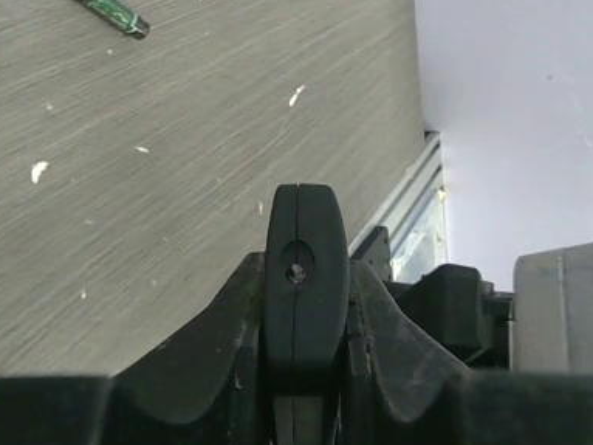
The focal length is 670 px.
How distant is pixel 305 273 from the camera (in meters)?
0.106

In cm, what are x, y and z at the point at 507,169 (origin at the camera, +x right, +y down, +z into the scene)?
(24.4, -6.1, 76.5)

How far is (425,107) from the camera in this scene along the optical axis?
2.530 ft

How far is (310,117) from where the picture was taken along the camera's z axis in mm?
498

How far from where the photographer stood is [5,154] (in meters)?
0.266

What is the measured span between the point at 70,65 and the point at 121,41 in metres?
0.035

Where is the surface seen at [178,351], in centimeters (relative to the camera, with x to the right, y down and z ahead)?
(-1.6, 1.7, 9.1)

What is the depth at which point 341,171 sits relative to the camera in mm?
556

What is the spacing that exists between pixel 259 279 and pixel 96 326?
0.220 m

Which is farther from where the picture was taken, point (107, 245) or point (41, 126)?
point (107, 245)

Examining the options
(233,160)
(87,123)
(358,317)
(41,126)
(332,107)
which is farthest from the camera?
(332,107)

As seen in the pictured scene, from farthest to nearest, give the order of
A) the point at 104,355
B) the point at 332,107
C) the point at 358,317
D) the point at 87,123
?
1. the point at 332,107
2. the point at 104,355
3. the point at 87,123
4. the point at 358,317

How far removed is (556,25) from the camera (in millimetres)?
666

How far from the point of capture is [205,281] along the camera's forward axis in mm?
395

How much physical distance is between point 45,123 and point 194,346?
0.219m

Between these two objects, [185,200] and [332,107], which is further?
[332,107]

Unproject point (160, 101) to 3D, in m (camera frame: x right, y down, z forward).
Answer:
(-0.070, -0.063, 0.345)

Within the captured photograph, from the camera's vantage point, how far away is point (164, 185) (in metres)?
0.355

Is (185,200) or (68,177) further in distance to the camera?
(185,200)

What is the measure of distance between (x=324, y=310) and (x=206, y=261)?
11.74 inches

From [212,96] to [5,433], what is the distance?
1.195 ft

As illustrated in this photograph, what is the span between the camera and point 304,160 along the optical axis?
0.494 metres

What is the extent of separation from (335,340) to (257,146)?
0.343 metres
